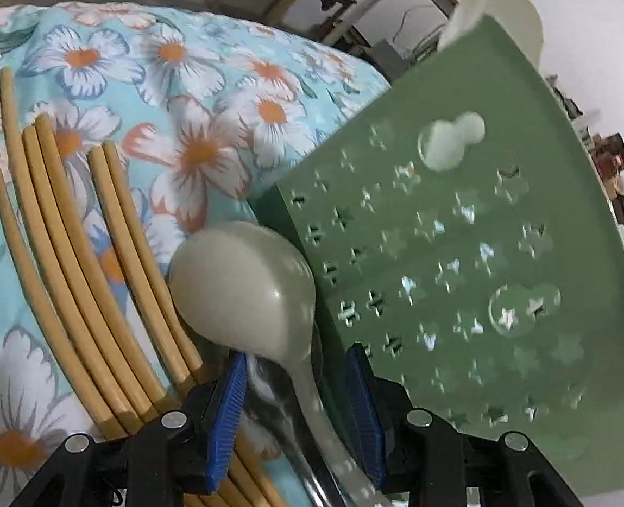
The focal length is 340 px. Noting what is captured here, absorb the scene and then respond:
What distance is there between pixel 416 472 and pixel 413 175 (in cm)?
8.9

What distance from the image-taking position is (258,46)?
0.23 metres

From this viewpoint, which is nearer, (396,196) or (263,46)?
(396,196)

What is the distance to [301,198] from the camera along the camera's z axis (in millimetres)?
142

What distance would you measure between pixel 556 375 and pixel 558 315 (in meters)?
0.02

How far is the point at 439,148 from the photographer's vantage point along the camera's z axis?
0.10 metres

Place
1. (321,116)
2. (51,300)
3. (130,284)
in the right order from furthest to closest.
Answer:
1. (321,116)
2. (130,284)
3. (51,300)

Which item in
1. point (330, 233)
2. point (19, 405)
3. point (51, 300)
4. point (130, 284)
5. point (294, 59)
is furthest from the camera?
point (294, 59)

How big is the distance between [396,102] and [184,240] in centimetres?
9.1

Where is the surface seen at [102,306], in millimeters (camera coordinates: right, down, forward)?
(-70, 17, 95)

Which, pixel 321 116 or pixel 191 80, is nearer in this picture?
pixel 191 80

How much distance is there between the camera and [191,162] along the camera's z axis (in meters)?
0.14

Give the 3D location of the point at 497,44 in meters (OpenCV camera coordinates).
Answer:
(0.058, -0.065, 0.077)

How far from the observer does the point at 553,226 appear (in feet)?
0.26

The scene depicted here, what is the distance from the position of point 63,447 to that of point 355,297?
0.11 meters

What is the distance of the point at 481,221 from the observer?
0.09 m

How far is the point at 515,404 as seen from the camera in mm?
90

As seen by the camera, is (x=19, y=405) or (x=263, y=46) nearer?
(x=19, y=405)

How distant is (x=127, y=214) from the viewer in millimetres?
112

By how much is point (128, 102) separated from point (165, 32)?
66 millimetres

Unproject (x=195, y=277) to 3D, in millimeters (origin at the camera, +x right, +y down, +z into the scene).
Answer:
(-39, 8, 107)

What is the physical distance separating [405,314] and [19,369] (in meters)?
0.13

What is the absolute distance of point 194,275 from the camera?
0.11m
